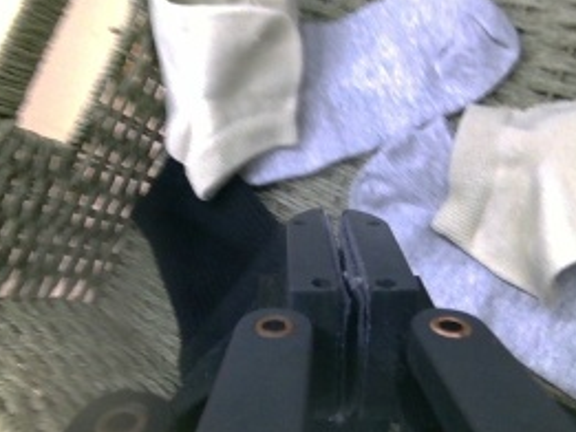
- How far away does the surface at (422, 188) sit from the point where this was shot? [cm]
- 20.7 cm
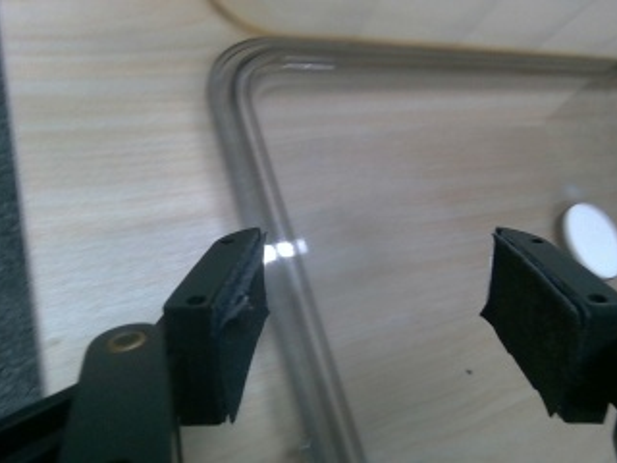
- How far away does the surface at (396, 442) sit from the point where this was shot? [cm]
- 11.9 cm
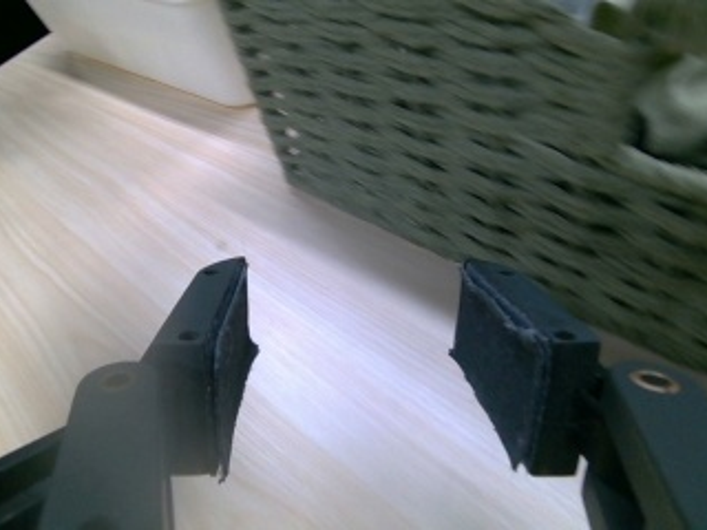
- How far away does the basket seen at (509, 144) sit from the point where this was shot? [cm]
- 14.2 cm
